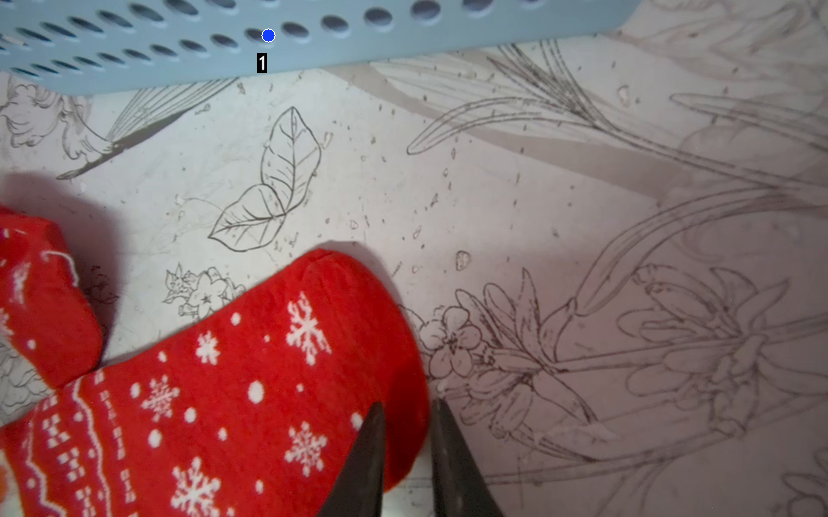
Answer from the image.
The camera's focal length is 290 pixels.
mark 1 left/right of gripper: left
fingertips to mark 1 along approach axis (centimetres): 6.4
